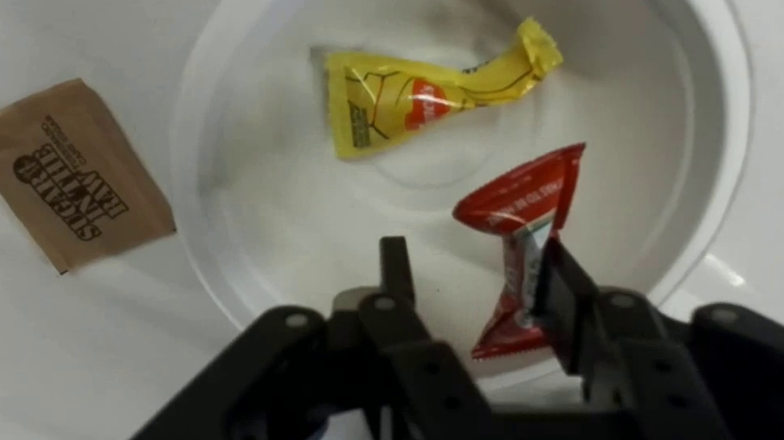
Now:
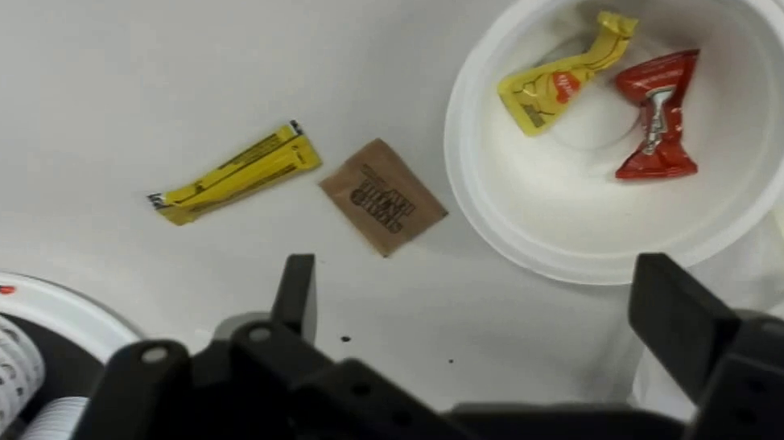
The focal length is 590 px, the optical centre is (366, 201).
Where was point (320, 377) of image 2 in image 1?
on the gripper
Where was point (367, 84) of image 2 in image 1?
out of view
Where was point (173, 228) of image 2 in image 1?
out of view
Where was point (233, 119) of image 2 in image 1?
out of view
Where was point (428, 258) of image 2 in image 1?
[137, 288]
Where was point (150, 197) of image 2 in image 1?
out of view
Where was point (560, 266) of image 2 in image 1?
hidden
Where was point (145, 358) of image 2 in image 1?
on the gripper
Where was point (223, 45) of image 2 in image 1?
out of view
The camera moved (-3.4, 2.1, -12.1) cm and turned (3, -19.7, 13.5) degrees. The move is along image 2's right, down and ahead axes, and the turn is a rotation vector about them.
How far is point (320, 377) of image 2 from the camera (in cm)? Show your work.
In image 1: it moves with the camera, so can't triangulate
Depth ≈ 9.5 cm
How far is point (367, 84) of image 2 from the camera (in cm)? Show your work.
In image 1: out of view, so can't triangulate
Depth ≈ 31.5 cm
